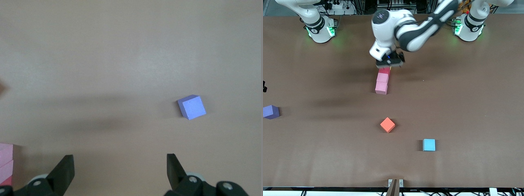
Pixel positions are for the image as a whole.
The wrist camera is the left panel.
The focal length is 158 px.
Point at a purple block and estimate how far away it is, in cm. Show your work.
Position in the image: (191, 107)
Opposite edges: (180, 111), (202, 103)
Size in pixels = √((202 - 180)² + (111 - 103)²) = 23 px
Real size ≈ 7.6 cm
Depth = focal length × real size / size in pixels = 158 × 7.6 / 23 = 52.2 cm
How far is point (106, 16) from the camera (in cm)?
52.2
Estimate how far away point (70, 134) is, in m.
0.567
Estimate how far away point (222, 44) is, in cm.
52.7
